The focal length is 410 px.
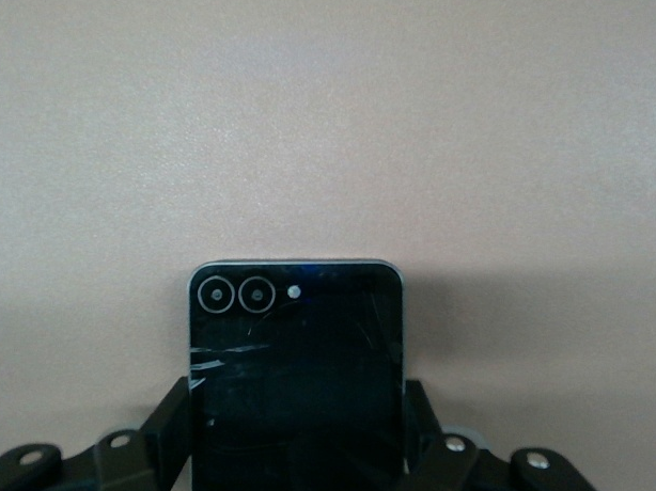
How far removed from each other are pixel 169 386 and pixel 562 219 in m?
0.157

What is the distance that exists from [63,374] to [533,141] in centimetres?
19.3

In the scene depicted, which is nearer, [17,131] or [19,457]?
[19,457]

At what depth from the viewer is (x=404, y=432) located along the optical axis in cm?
14.1

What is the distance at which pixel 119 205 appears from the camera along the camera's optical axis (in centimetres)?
15.1

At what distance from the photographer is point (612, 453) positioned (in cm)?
15.1

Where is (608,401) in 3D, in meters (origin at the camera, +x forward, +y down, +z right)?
(0.151, 0.058, 0.104)

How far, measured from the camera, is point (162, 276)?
0.497 ft

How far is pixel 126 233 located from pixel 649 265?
19.3 centimetres

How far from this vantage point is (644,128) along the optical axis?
0.491 feet

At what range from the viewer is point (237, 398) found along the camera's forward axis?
0.461 feet

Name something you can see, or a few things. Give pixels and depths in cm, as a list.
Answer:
- small squarish black phone (295, 351): 14.1 cm

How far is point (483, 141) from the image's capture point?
150 mm

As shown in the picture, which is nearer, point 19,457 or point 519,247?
point 19,457

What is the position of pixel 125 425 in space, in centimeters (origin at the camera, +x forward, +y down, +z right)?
(15.2, 6.7, -7.5)

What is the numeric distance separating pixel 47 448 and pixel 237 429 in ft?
0.179

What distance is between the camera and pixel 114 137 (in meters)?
0.151
